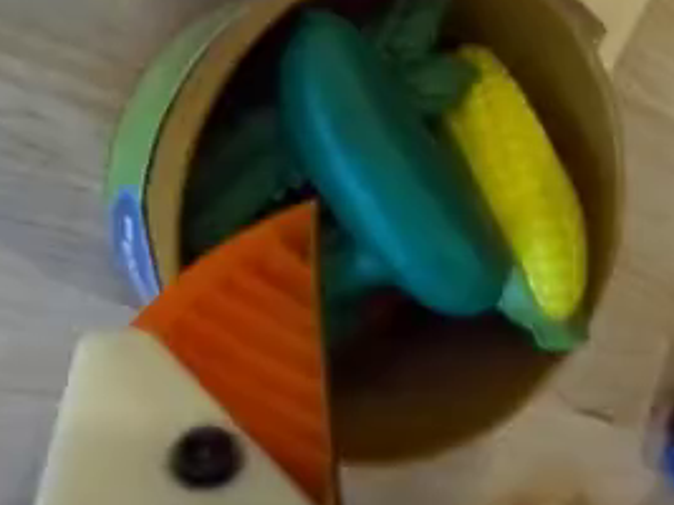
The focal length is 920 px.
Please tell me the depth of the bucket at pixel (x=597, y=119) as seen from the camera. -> 27.2 centimeters
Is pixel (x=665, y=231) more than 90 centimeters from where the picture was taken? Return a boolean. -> false
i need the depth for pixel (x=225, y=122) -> 25.3 centimeters
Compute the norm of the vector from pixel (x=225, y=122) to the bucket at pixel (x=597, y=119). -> 10.9 centimeters
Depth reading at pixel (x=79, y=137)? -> 29.4 centimeters
